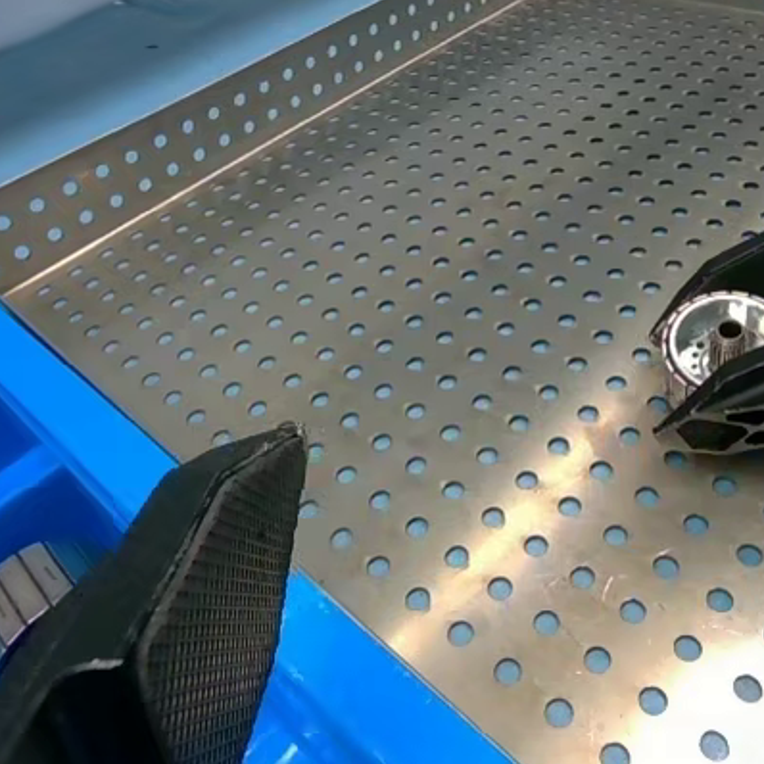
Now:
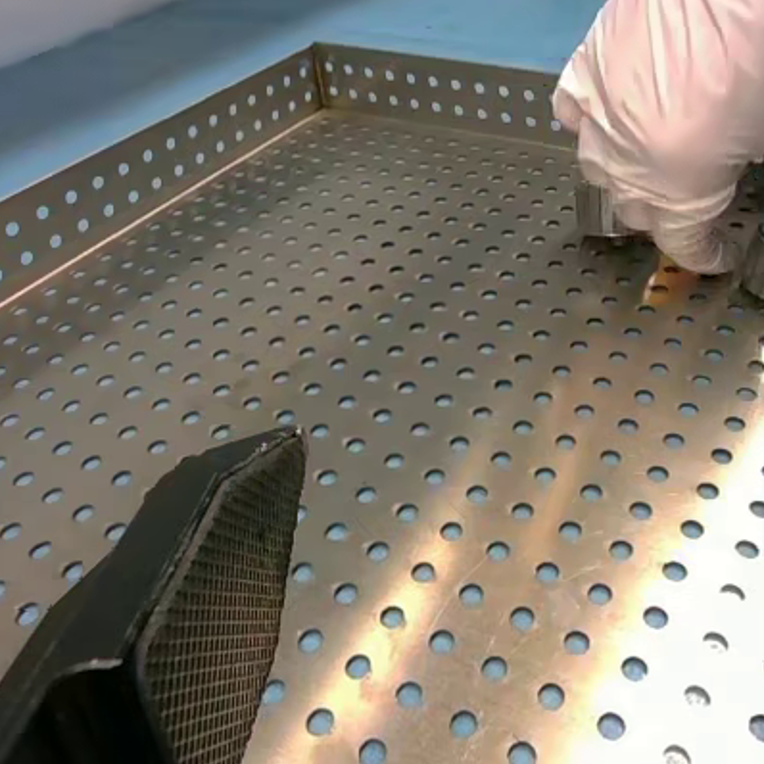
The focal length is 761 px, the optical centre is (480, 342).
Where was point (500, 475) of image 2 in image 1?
hidden
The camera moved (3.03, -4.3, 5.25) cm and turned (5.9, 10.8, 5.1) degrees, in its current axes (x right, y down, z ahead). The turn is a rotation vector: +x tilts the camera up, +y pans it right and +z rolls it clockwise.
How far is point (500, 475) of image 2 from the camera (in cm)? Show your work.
Match in image 1: hidden, so can't triangulate
Depth ~ 23.7 cm
